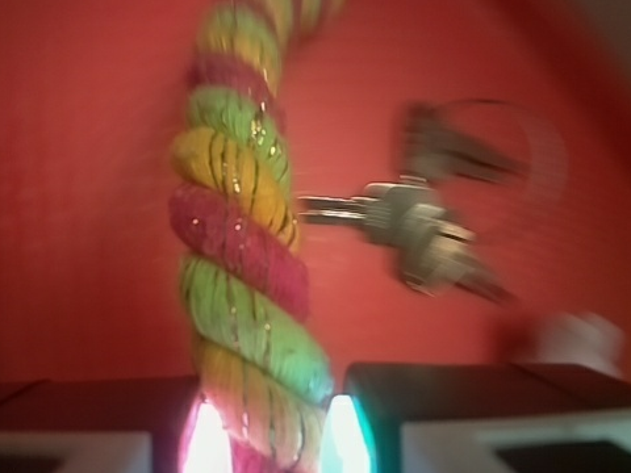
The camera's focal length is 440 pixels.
**Question:** Point (401, 108) or point (66, 264): which one is farther away from the camera?
**Answer:** point (401, 108)

**Question:** camera to point (548, 251) distance pls
A rough figure will do. Don't use digits.
**Answer:** one hundred ninety-five millimetres

**Question:** Point (157, 121) is it farther from camera than point (425, 40)?
**Answer:** no

**Question:** Next: point (609, 246) or point (402, 142), which is closer to the camera?
**Answer:** point (402, 142)

**Question:** Measure how far point (548, 251) and point (609, 246) are from each other. A rough figure will do. Don't use digits.
**Answer:** thirty-eight millimetres

